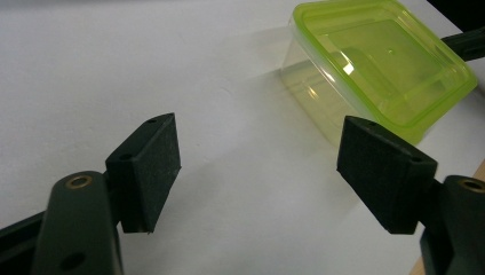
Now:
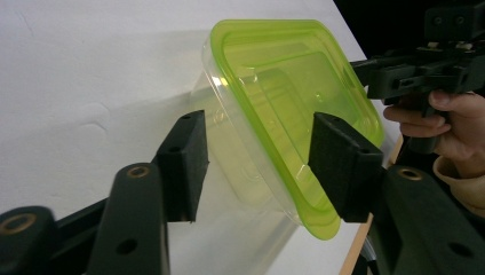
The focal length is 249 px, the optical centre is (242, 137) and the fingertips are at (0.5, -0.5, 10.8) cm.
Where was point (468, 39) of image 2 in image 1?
out of view
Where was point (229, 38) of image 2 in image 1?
[307, 15]
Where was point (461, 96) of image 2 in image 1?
out of view
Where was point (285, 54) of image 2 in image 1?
[356, 23]
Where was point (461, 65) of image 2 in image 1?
out of view
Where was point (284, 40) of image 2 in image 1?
[352, 14]
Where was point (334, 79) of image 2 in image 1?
[406, 38]
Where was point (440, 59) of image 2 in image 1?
out of view
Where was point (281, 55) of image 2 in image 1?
[352, 26]
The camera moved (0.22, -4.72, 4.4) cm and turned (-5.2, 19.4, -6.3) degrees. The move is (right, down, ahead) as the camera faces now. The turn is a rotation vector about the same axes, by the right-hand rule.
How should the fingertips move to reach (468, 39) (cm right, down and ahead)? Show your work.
In image 1: out of view, so can't triangulate
Depth by eye ≈ 21.4 cm
Right of the camera ≈ 19.6 cm
Down from the camera ≈ -8.5 cm
Offset = (right, down, depth) − fingertips = (19.6, -8.5, 21.4) − (0.5, -0.5, 10.8) = (19.1, -8.0, 10.6) cm
Between the fingers? no
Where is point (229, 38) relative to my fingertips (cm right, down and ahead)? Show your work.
In image 1: (307, 15)
Lens distortion: small
With the camera's turn undone = (307, 15) rotated by (5.2, -19.4, 6.3) degrees = (237, -6)
Shift in y = -6 − 38 = -44 px
Pixels from centre = -6 − 137 = -143 px
Depth = (focal length × move down − pixels from centre × move ahead) ÷ shift = (249 × (-4.72) − (-143) × 4.4) ÷ (-44) = (-1175.28 − (-629.2)) ÷ (-44) = -546.08 ÷ (-44) = 12.4 cm
Right of the camera = (x − centre x) × depth ÷ focal length = (229 − 242) × 12.4 ÷ 249 = -0.6 cm
Down from the camera = (y − centre y) × depth ÷ focal length = (38 − 137) × 12.4 ÷ 249 = -4.9 cm
Offset = (right, down, depth) − fingertips = (-0.6, -4.9, 12.4) − (0.5, -0.5, 10.8) = (-1.1, -4.4, 1.6) cm
Between the fingers? no
